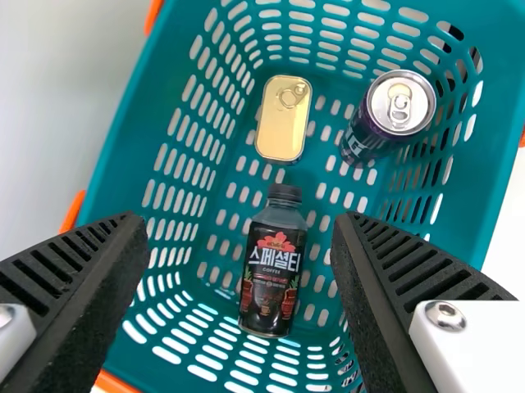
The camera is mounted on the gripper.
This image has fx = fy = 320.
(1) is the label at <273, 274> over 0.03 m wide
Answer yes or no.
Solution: yes
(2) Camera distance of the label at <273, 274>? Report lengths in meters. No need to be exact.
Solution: Somewhere near 0.33 m.
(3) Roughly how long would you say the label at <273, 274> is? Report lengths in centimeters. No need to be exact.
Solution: Approximately 11 cm.
